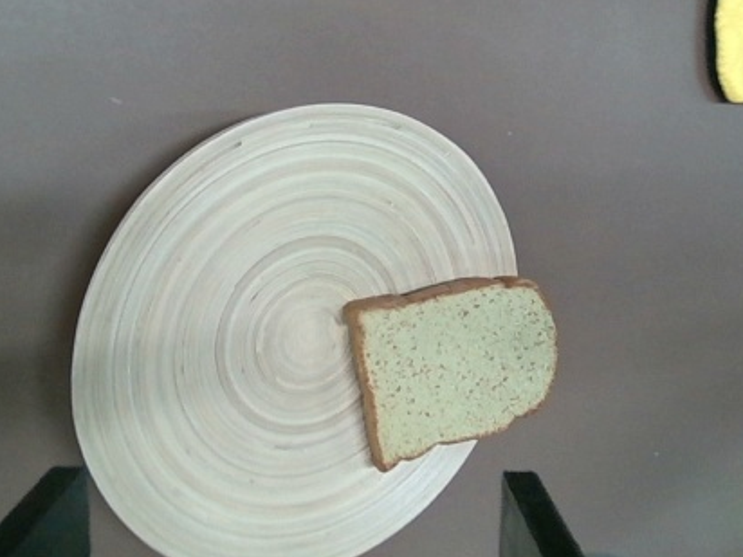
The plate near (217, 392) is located 0.272 m from the end effector's fingertips.
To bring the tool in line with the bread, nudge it right.
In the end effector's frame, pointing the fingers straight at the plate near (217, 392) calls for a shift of 0.065 m left and 0.065 m down.
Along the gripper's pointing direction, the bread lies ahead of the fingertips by 0.303 m.
